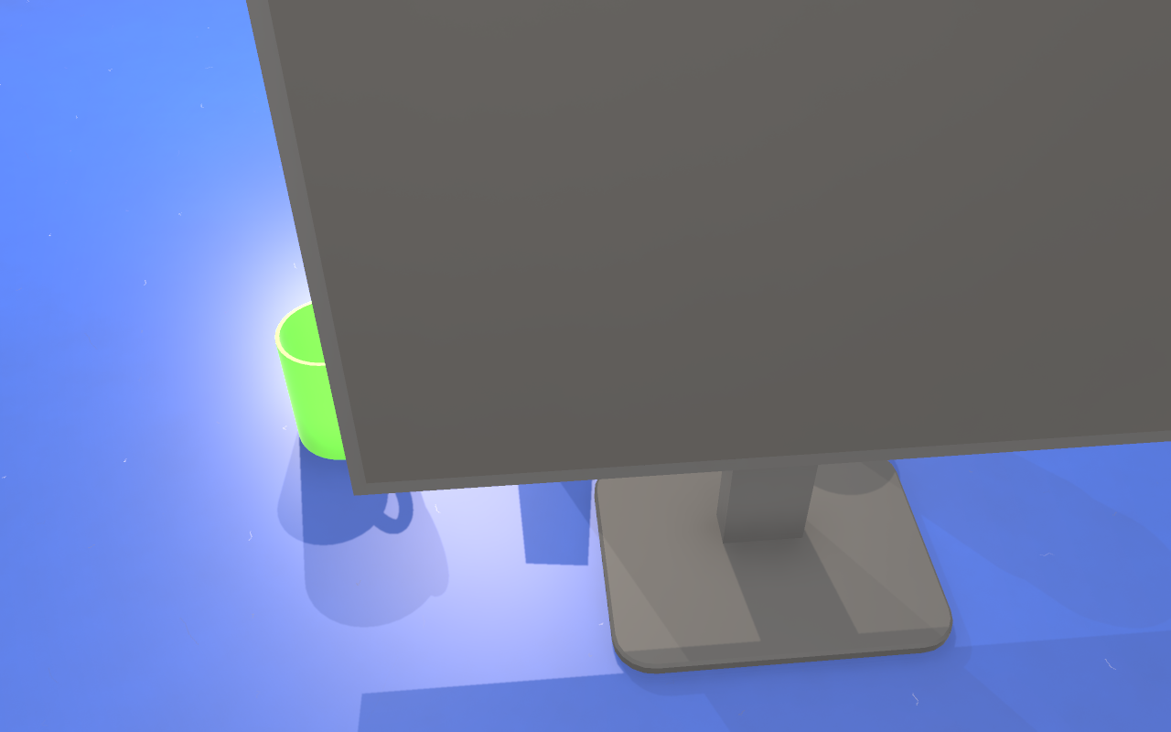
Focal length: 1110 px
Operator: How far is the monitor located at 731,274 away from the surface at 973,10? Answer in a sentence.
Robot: As the crow flies, the monitor located at 731,274 to the surface at 973,10 is 17.1 cm.
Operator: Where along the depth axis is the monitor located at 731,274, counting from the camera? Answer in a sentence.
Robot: Measured from the camera, the monitor located at 731,274 is 57.9 cm away.
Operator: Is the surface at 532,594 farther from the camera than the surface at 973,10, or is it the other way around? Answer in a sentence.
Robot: Depth comparison of the surface at 532,594 and the surface at 973,10: the farther is the surface at 532,594.
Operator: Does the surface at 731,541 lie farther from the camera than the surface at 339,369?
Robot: yes
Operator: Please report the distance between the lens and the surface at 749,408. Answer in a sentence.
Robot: Measured from the camera, the surface at 749,408 is 64.9 cm away.
